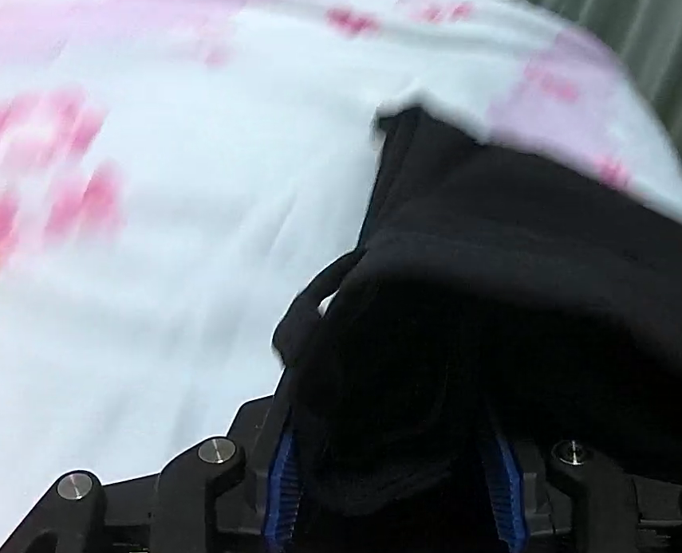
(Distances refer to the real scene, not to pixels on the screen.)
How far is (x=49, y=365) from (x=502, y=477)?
146mm

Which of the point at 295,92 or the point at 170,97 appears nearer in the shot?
the point at 170,97

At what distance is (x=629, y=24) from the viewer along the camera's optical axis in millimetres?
1229

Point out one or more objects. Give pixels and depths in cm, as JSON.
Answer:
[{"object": "bed", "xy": [1, 189], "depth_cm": 18.1}, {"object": "black pants", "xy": [560, 284], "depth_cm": 7.4}]

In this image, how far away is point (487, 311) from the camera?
9.0cm

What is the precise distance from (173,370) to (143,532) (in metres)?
0.10

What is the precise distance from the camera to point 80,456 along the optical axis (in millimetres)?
131

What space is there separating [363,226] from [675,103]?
1.61m

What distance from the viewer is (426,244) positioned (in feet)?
0.26

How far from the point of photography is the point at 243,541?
0.07 m

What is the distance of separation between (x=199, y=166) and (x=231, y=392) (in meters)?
0.12

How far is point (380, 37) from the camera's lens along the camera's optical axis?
45.0cm

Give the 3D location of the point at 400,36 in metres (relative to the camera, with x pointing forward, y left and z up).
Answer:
(0.464, -0.058, 0.249)

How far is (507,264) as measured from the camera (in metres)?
0.08

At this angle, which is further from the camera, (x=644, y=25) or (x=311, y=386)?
(x=644, y=25)

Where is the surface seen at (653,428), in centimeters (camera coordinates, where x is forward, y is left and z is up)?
(8.1, -6.2, -3.2)

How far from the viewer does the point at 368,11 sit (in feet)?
1.63

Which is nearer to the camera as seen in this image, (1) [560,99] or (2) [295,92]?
(2) [295,92]
